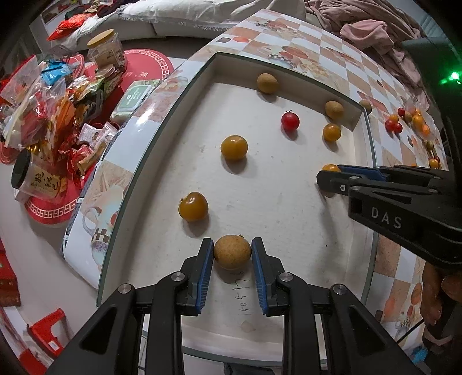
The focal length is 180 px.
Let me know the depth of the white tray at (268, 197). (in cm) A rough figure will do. The depth is 15 cm.
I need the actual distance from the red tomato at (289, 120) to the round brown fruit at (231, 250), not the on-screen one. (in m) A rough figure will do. Roughly 0.14 m.
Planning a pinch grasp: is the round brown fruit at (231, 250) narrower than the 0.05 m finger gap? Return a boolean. true
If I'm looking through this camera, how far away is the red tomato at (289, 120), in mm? I'd estimate 162 mm.
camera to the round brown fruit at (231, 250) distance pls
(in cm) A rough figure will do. Estimated at 11 cm.
